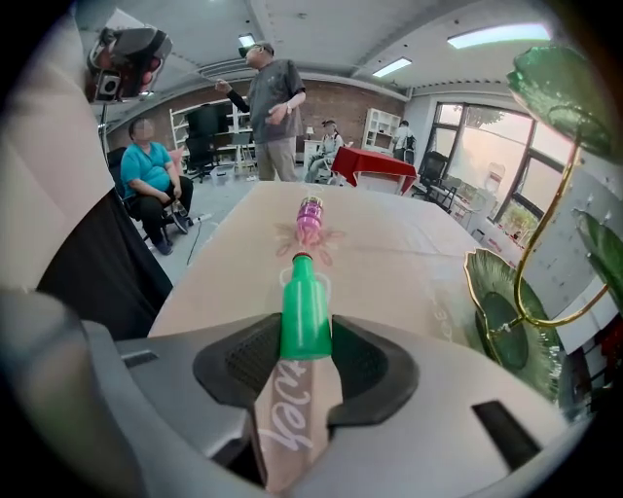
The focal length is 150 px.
Find the distance between the bottle seen at (304,293) and the camera.
Answer: Roughly 0.10 meters.
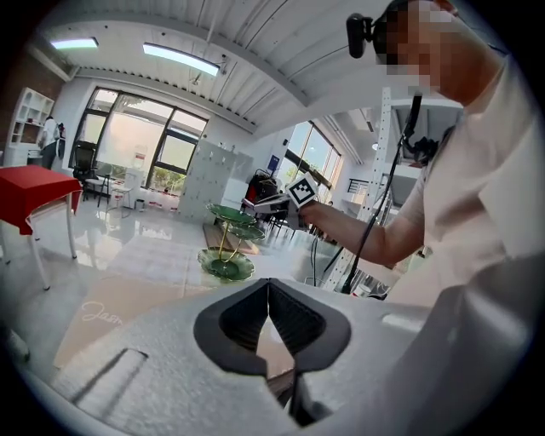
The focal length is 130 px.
Find the distance between the surface at (256,252) and the camera.
Answer: Roughly 2.23 meters.
